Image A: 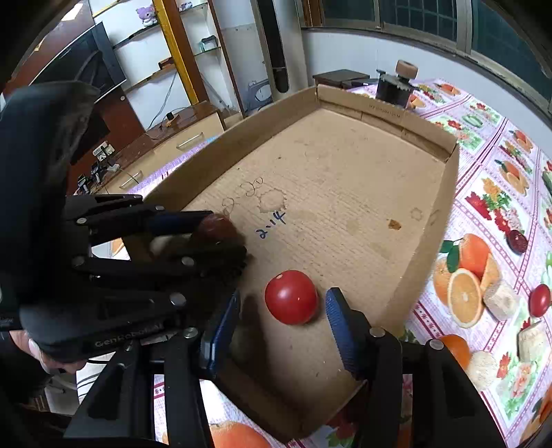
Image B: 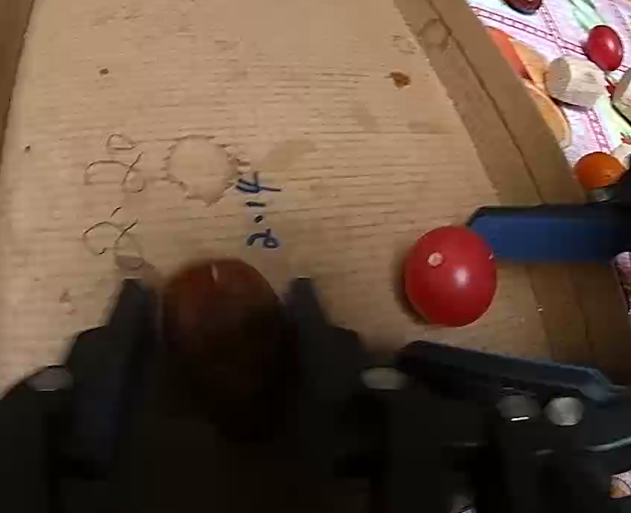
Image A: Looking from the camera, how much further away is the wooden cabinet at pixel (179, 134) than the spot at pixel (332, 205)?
~1188 millimetres
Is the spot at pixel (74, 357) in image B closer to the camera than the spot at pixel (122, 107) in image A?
yes
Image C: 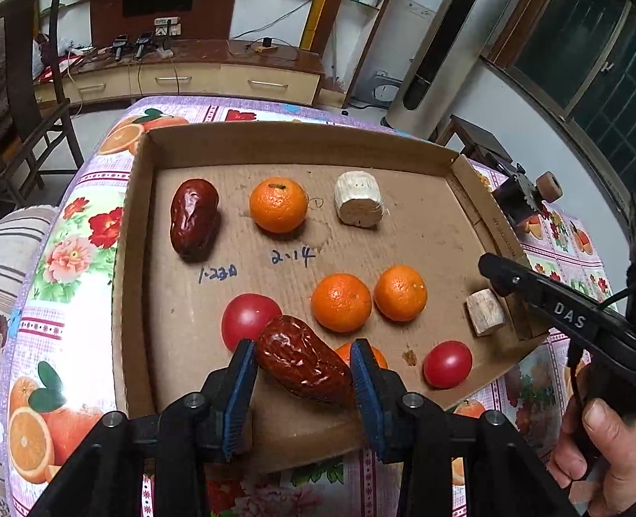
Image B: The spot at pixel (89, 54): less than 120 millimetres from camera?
no
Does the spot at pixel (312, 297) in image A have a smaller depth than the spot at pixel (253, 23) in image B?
yes
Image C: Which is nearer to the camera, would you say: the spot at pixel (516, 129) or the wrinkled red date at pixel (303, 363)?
the wrinkled red date at pixel (303, 363)
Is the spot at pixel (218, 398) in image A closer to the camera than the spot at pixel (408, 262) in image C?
yes
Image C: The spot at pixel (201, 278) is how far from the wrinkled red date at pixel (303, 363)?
~86 millimetres
